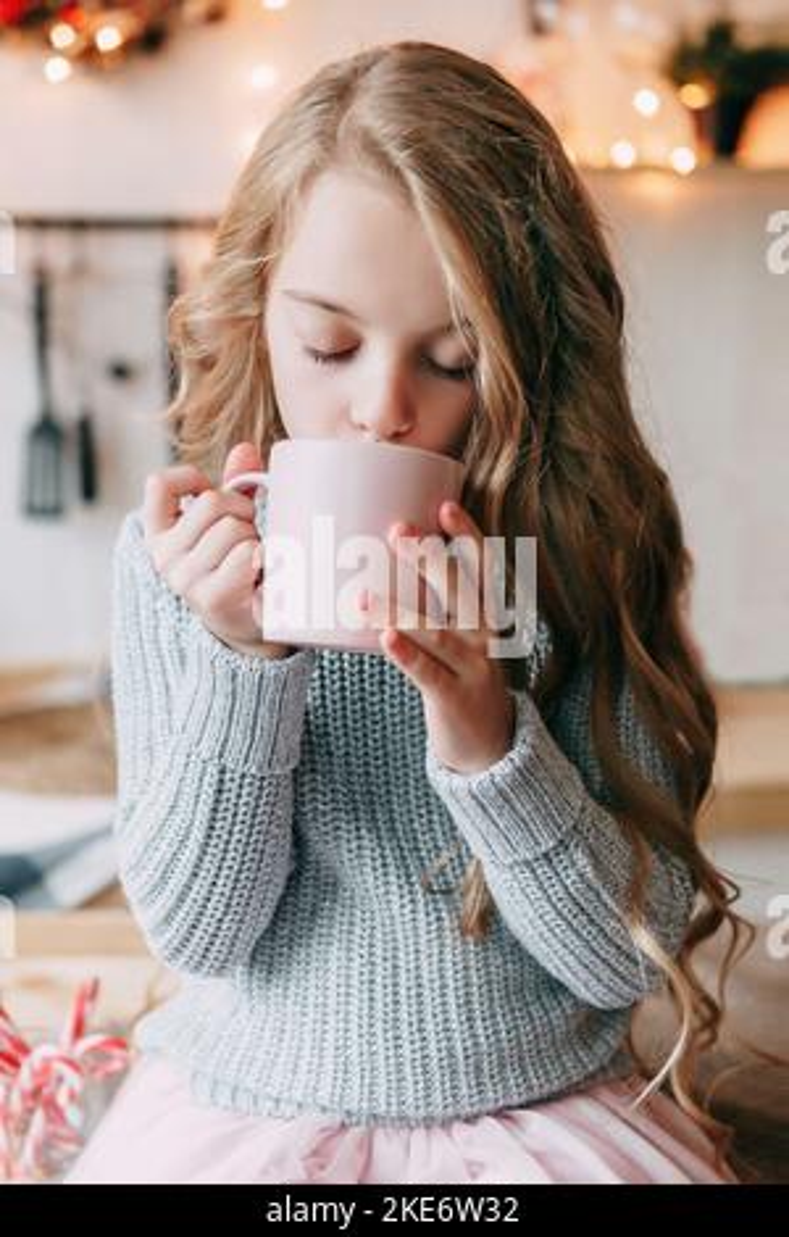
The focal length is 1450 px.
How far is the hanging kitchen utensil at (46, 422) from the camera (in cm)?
133.9
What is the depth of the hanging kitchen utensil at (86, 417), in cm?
133.1
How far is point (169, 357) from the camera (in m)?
1.317
